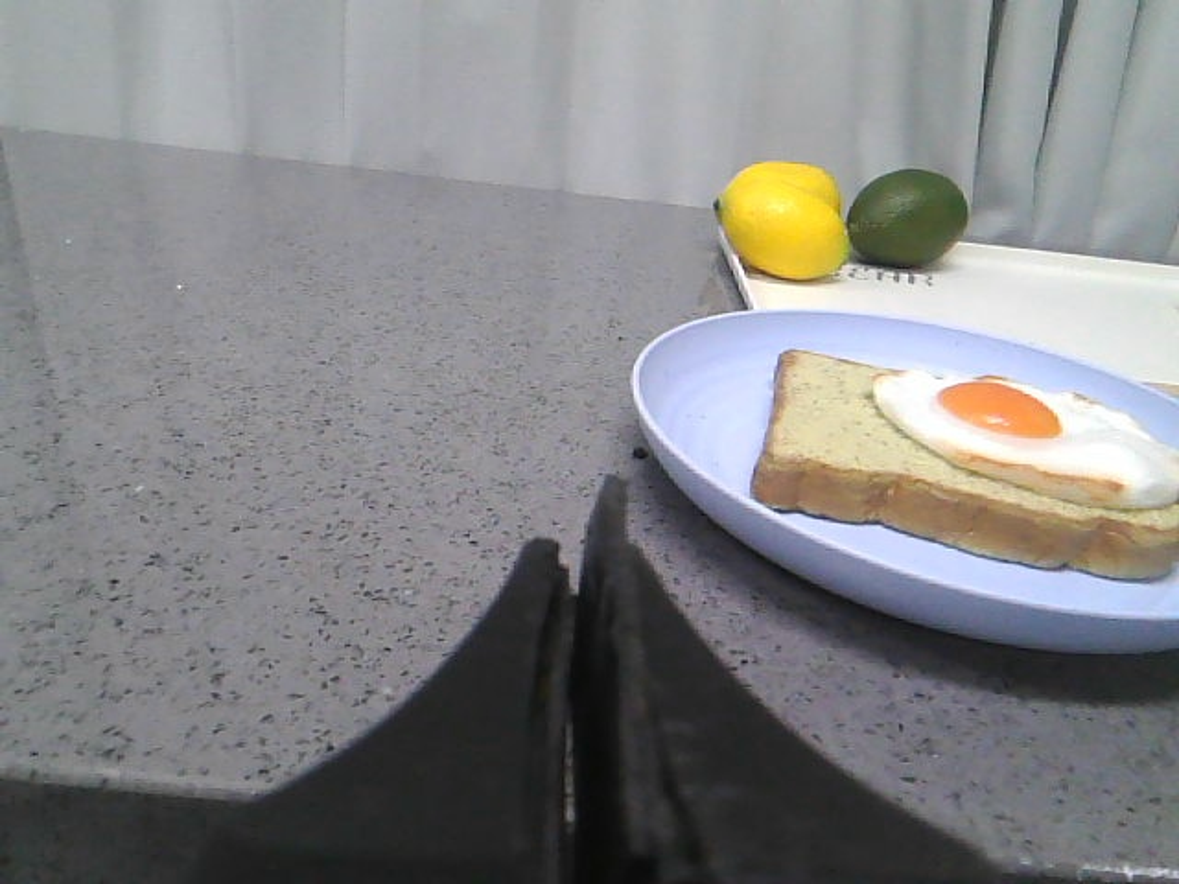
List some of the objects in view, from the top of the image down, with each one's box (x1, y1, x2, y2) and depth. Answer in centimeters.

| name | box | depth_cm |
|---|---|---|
| yellow lemon | [730, 160, 842, 212] | 60.1 |
| yellow lemon | [715, 169, 851, 280] | 54.7 |
| green avocado | [847, 169, 969, 267] | 59.9 |
| white cutting board | [720, 232, 1179, 392] | 57.7 |
| light blue plate | [632, 309, 1179, 654] | 37.4 |
| toast slice | [752, 350, 1179, 580] | 30.3 |
| fried egg | [873, 370, 1179, 508] | 30.2 |

